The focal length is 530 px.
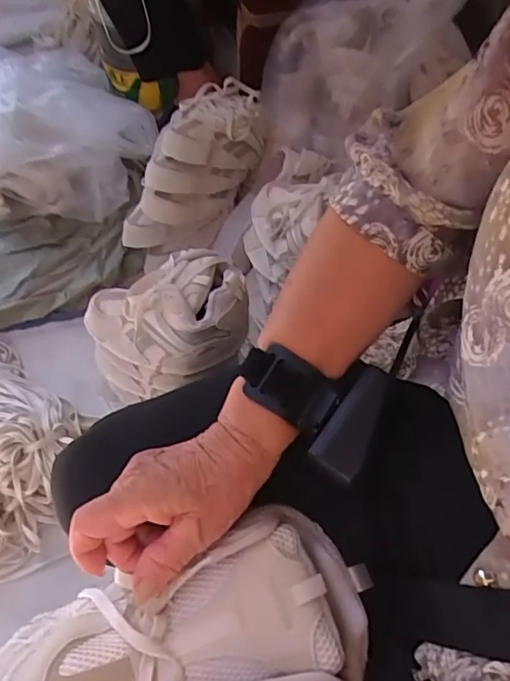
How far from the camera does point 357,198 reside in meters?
0.302

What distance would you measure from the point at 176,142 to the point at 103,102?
329 mm

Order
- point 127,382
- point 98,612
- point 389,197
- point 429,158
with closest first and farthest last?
point 429,158, point 389,197, point 98,612, point 127,382

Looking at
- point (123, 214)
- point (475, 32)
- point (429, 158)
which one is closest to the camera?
point (429, 158)

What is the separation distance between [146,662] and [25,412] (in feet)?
1.750

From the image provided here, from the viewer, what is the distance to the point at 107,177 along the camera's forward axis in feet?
3.347

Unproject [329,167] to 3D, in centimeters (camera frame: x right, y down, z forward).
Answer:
(11.9, -27.5, 83.8)

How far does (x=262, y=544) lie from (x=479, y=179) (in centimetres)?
23.3

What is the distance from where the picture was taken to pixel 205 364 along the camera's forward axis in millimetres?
566

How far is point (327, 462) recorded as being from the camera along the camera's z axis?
1.001 ft

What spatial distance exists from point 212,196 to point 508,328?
70.9cm

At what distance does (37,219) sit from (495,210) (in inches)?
38.20

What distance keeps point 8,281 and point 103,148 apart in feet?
1.013

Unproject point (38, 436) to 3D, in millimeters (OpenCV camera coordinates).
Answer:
(-301, 133, 732)

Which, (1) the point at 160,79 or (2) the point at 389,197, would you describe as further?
(1) the point at 160,79

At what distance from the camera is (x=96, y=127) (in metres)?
1.003

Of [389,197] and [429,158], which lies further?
[389,197]

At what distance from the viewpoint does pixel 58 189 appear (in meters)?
1.001

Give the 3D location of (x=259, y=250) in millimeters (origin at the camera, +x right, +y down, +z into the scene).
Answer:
(6, -119, 696)

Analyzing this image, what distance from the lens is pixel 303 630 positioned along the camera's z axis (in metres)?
0.294

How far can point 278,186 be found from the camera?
72.4cm

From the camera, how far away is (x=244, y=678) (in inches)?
11.44
